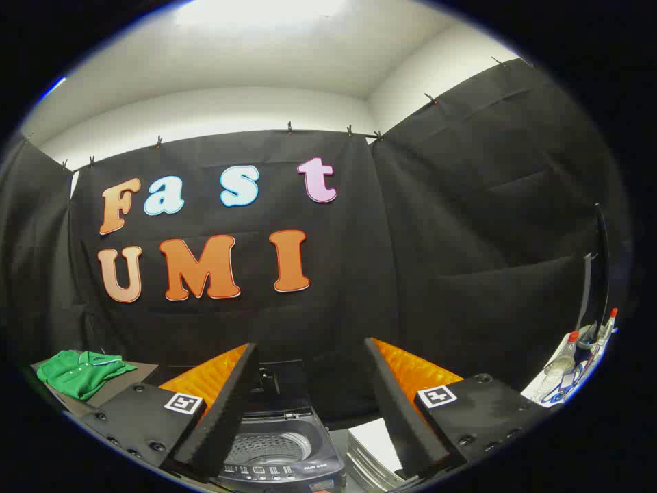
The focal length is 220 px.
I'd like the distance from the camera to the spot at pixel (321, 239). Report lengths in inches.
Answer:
46.3
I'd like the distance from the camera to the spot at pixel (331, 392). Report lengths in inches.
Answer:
39.5
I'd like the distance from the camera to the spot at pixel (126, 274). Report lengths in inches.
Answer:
32.3
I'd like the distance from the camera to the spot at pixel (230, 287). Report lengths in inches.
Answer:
38.6
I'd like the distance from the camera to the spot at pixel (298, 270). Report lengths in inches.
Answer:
43.3
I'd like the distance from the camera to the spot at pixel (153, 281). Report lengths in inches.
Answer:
34.2
